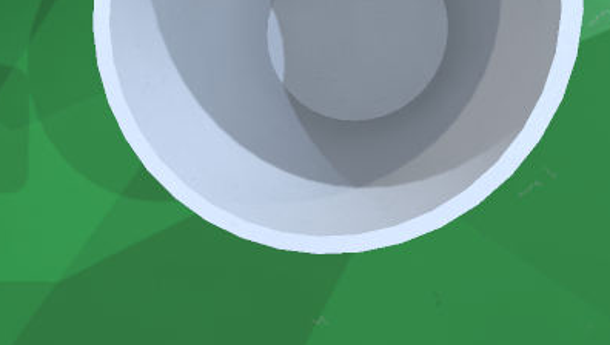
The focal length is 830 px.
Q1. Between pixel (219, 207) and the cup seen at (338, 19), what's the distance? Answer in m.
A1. 0.105 m

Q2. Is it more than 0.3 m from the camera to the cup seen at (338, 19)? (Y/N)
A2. N

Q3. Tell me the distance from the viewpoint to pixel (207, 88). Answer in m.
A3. 0.182 m

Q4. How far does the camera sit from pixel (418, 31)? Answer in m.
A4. 0.232 m

